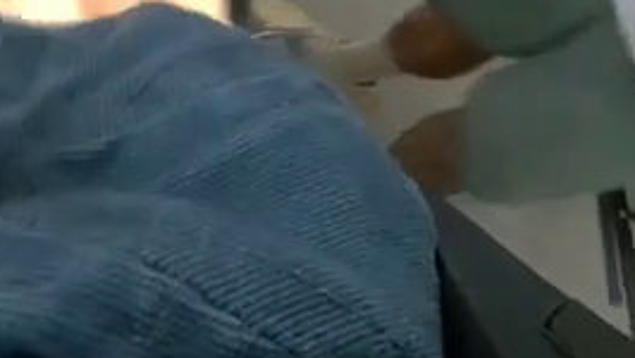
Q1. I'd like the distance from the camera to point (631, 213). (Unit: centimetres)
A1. 197.4 cm

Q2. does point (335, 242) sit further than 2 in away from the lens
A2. yes

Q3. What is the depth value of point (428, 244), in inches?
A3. 3.4 in

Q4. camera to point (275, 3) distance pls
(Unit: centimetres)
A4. 148.1 cm

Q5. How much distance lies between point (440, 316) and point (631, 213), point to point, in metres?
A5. 2.053 m

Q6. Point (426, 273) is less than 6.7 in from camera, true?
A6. yes

